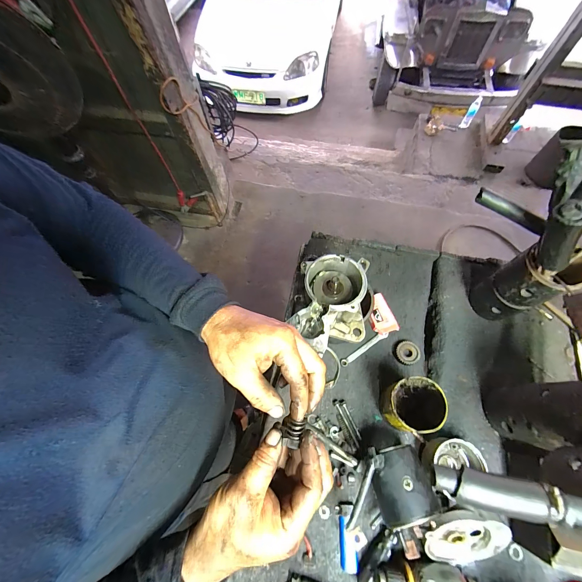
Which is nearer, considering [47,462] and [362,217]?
[47,462]

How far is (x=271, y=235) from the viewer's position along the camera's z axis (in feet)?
4.874

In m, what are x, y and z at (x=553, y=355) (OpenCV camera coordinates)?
(0.459, 0.113, 0.474)

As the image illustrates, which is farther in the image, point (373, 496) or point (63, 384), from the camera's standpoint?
point (373, 496)

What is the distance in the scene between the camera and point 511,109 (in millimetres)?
1664

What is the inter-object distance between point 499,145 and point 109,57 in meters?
2.173

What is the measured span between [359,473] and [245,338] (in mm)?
340

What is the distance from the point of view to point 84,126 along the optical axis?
1.017 m

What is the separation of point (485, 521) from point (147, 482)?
41.5 cm

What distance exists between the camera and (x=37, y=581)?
17.3 cm

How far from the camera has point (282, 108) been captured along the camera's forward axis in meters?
2.395

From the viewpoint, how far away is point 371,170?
188.4cm

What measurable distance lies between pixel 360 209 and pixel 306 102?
5.260 ft

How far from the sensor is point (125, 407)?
0.232 metres

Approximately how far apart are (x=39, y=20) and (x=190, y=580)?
1125 mm

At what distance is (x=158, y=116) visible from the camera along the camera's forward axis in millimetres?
949

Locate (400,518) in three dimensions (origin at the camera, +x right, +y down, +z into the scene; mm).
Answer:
(142, 295, 352)

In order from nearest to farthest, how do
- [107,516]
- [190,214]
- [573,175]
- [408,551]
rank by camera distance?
[107,516], [573,175], [408,551], [190,214]

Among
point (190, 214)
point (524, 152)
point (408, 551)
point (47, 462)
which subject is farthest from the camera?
point (524, 152)

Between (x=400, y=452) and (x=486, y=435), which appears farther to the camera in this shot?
(x=486, y=435)

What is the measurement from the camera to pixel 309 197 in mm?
1517

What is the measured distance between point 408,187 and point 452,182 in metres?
0.276

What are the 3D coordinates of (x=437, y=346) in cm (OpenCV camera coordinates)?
(27.9, 10.6, 51.8)
